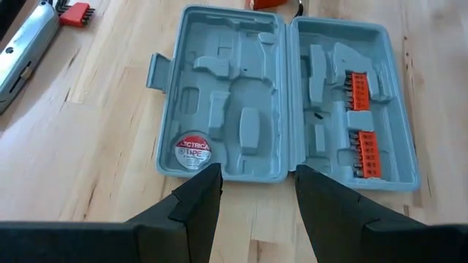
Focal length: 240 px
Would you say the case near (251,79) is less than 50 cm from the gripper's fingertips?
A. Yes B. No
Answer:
A
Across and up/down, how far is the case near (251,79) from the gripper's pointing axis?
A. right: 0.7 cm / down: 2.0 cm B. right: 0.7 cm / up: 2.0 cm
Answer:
B
